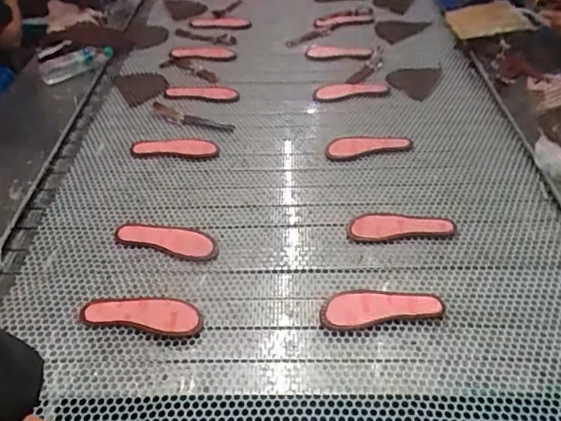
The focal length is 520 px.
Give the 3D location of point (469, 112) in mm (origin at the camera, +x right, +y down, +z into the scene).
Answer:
(516, -267, 1426)

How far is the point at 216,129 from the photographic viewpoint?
1.400 metres

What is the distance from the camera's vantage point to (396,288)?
1.003m

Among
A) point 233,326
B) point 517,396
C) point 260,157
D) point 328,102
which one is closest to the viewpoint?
point 517,396

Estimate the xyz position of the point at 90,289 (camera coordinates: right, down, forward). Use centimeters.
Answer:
(-37.6, 15.5, 103.6)

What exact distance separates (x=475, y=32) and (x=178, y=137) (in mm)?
879

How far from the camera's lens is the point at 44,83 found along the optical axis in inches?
63.50

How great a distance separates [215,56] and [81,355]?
1.234 meters

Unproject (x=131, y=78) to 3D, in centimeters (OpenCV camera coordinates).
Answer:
(-48.7, -43.1, 171.0)

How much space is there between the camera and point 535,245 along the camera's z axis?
40.79 inches

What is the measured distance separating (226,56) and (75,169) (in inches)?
29.73

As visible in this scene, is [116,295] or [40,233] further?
[40,233]

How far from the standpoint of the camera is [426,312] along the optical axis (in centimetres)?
95.5

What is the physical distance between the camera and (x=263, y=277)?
1.036 metres

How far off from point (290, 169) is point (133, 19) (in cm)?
116.6

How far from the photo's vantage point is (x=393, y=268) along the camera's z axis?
1.034 meters

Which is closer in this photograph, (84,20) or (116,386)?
(116,386)

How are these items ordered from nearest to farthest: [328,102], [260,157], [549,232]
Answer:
1. [549,232]
2. [260,157]
3. [328,102]

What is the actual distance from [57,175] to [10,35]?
2.969 feet

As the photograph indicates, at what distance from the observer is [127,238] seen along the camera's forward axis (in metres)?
1.112

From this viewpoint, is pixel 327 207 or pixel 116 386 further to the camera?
pixel 327 207

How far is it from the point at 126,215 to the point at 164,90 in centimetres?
59.4

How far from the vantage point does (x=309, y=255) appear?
1.082 metres
